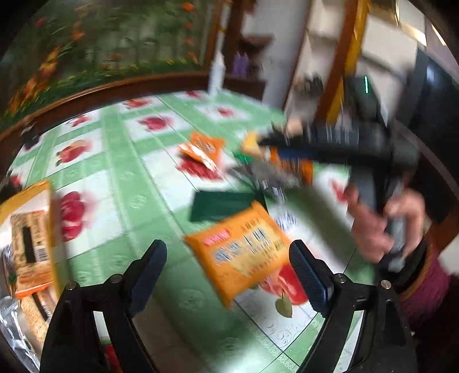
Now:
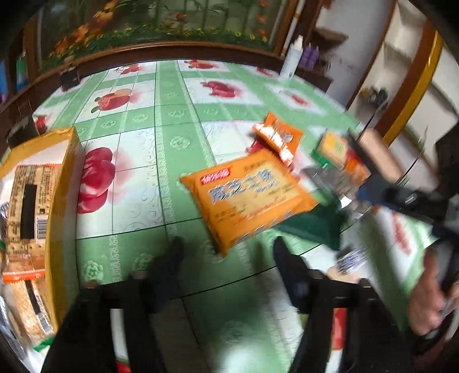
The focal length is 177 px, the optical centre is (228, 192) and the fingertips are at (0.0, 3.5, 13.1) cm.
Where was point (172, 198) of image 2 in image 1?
[129, 216]
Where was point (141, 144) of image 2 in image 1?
[100, 183]
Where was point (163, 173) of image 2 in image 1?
[119, 200]
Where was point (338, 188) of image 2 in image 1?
[258, 175]
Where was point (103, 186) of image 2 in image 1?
[79, 219]
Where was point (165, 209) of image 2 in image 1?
[125, 225]
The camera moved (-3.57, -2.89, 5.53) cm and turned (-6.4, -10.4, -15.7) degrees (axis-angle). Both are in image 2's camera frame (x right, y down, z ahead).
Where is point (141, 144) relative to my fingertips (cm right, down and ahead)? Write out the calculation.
Same point in image 1: (100, 183)
Lens distortion: too large to triangulate
Estimated depth ≈ 18.2 cm
Right of the camera ≈ -10.0 cm
Down from the camera ≈ -5.7 cm
From the fingertips = (right, down, depth) - fingertips = (-10.0, -5.7, 18.2) - (0.0, 3.5, 13.1) = (-10.0, -9.2, 5.1) cm
Between the fingers? no
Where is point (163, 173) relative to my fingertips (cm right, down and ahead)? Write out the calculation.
Same point in image 1: (119, 200)
Lens distortion: too large to triangulate
Estimated depth ≈ 16.4 cm
Right of the camera ≈ -6.3 cm
Down from the camera ≈ -1.9 cm
From the fingertips = (right, down, depth) - fingertips = (-6.3, -1.9, 16.4) - (0.0, 3.5, 13.1) = (-6.3, -5.4, 3.3) cm
Between the fingers? no
